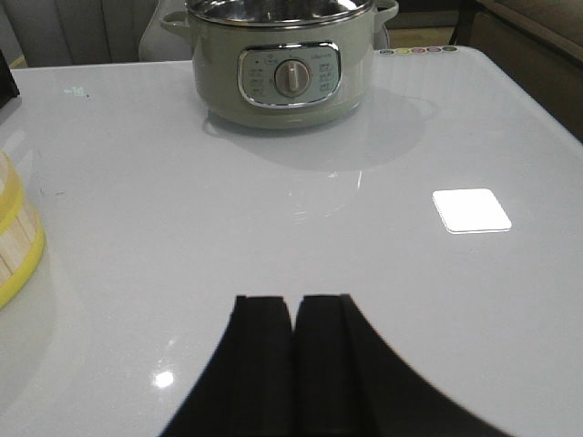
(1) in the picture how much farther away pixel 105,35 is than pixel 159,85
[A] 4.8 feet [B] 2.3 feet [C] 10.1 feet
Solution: B
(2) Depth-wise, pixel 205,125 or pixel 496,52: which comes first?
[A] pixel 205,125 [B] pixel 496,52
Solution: A
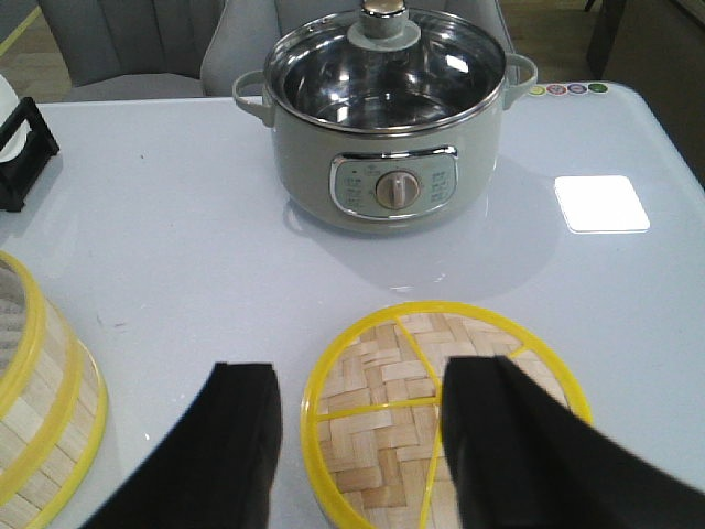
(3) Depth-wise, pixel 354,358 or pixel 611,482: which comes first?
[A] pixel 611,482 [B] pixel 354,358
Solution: A
